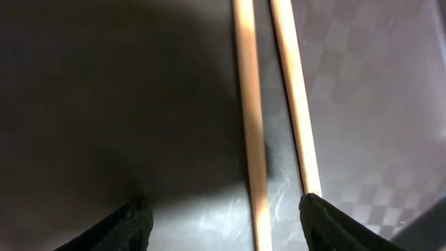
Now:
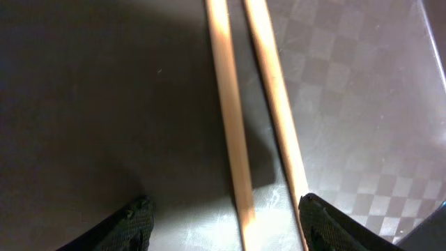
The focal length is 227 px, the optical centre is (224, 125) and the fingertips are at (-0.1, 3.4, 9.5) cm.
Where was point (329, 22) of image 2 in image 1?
[344, 17]
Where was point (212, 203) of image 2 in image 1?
[227, 188]
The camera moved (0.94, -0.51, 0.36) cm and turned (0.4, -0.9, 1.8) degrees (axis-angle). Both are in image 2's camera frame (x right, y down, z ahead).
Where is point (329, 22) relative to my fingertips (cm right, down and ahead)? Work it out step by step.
Match in image 1: (344, 17)
Lens distortion: small
With the camera's turn undone = (344, 17) rotated by (-0.4, 0.9, -1.8) degrees = (345, 14)
Shift in x = 345 − 329 = 16 px
Pixels from centre = 345 − 224 = 121 px
Depth = (focal length × move right − pixels from centre × move ahead) ÷ shift = (227 × 0.94 − 121 × 0.36) ÷ 16 = (213.38 − 43.56) ÷ 16 = 169.82 ÷ 16 = 10.6 cm
Right of the camera = (x − centre x) × depth ÷ focal length = (329 − 224) × 10.6 ÷ 227 = 4.9 cm
Down from the camera = (y − centre y) × depth ÷ focal length = (22 − 125) × 10.6 ÷ 227 = -4.8 cm
From the fingertips = (right, down, depth) − fingertips = (4.9, -4.8, 10.6) − (-0.1, 3.4, 9.5) = (5.0, -8.2, 1.1) cm
Would the fingertips close on that exact spot? no
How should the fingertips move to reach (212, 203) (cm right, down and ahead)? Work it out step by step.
Match in image 1: (227, 188)
Lens distortion: small
With the camera's turn undone = (227, 188) rotated by (-0.4, 0.9, -1.8) degrees = (233, 190)
Shift in x = 233 − 212 = 21 px
Pixels from centre = 233 − 224 = 9 px
Depth = (focal length × move right − pixels from centre × move ahead) ÷ shift = (227 × 0.94 − 9 × 0.36) ÷ 21 = (213.38 − 3.24) ÷ 21 = 210.14 ÷ 21 = 10.0 cm
Right of the camera = (x − centre x) × depth ÷ focal length = (212 − 224) × 10.0 ÷ 227 = -0.5 cm
Down from the camera = (y − centre y) × depth ÷ focal length = (203 − 125) × 10.0 ÷ 227 = 3.4 cm
From the fingertips = (right, down, depth) − fingertips = (-0.5, 3.4, 10.0) − (-0.1, 3.4, 9.5) = (-0.4, 0.0, 0.5) cm
Would the fingertips close on that exact spot? yes
